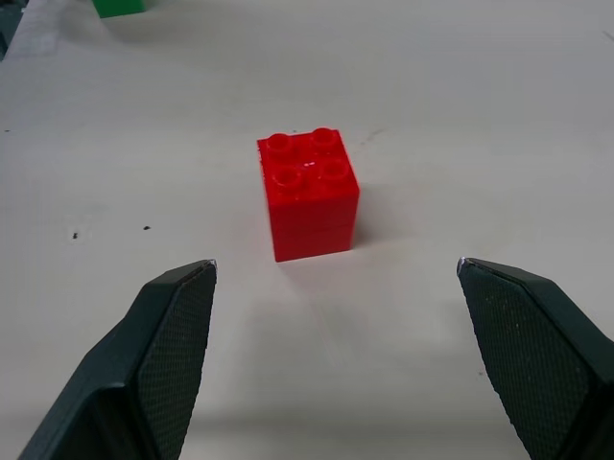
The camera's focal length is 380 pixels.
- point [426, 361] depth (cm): 11.6
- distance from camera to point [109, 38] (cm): 23.5
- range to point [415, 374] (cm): 11.4
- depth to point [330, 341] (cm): 12.6
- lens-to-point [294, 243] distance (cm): 13.7
